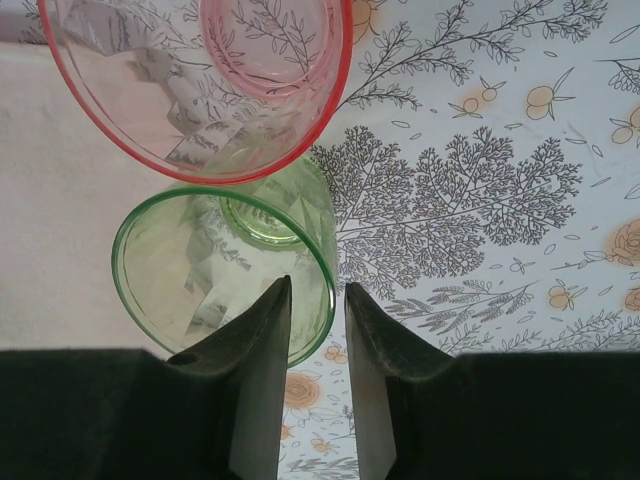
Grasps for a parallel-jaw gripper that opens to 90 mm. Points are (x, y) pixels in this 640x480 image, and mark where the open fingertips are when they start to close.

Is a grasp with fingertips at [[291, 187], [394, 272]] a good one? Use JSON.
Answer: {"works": false, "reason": "misses"}

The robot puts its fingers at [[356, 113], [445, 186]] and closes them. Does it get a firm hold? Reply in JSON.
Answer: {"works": false, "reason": "finger_hits_object"}

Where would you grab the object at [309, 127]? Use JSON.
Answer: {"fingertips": [[291, 76], [359, 129]]}

